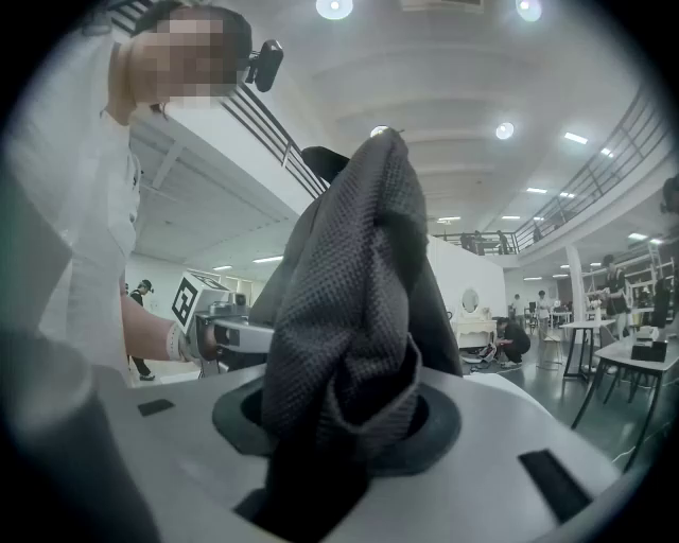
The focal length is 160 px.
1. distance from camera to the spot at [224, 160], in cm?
104.5
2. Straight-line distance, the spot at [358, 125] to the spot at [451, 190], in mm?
4598
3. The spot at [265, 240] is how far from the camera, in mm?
3080
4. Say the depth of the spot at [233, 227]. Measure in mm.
2504
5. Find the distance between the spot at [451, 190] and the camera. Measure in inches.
212.2
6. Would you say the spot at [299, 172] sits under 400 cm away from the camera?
Yes.
